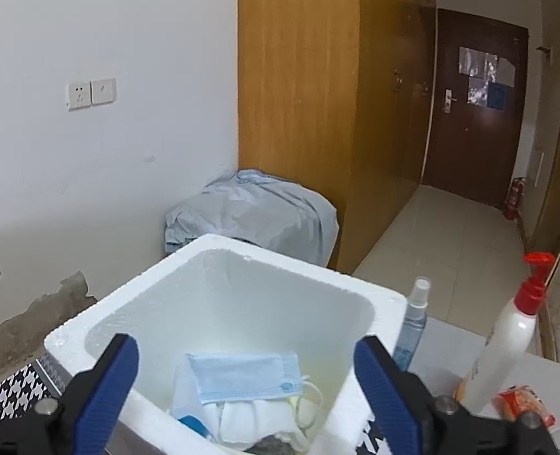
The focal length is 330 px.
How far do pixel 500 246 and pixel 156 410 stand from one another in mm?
2883

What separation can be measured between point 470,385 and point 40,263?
116.1cm

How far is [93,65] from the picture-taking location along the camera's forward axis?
2.790 ft

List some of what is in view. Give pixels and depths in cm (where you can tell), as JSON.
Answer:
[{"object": "white pump bottle", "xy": [508, 347], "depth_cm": 22.1}, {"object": "spray bottle", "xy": [412, 331], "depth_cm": 31.0}, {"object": "foam box", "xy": [224, 245], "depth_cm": 26.8}, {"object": "red packet", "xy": [524, 406]}, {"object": "blue face mask", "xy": [245, 376], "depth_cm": 23.4}, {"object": "houndstooth cloth", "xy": [22, 396], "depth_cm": 25.3}]

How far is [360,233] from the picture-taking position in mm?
1756

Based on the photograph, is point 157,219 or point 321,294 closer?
point 321,294

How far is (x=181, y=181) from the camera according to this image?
1.354m

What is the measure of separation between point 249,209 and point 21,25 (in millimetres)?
1082

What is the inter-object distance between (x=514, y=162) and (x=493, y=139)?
1.112 feet

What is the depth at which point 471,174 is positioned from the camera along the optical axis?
125.20 inches

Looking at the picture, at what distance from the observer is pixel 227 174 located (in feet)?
5.270

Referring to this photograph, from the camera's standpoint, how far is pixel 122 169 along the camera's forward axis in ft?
3.541

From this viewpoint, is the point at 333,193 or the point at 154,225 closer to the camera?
the point at 154,225

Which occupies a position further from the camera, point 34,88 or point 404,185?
point 404,185

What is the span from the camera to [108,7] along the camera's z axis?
80.6 centimetres

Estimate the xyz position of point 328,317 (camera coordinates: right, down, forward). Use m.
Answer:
(0.036, 0.064, 0.230)

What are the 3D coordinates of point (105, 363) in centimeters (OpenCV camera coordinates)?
(-5.2, 4.1, 8.3)

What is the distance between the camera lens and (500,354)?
228 mm
